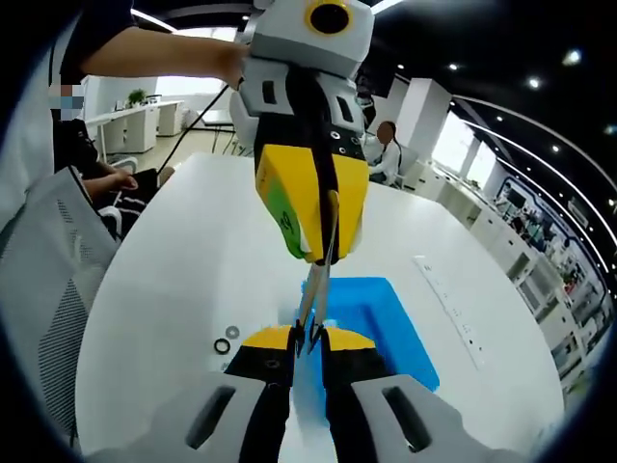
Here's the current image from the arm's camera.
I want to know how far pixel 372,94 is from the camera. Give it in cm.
Roughly 140.8 centimeters from the viewpoint.
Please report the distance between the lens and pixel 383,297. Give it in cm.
Looks like 25.6 centimeters.
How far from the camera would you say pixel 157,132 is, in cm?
Close to 274.3 centimeters.
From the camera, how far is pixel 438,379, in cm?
Maybe 14.5 centimeters.
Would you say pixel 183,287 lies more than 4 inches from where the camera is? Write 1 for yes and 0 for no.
1
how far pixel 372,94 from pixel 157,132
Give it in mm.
Straight line: 3830 millimeters.
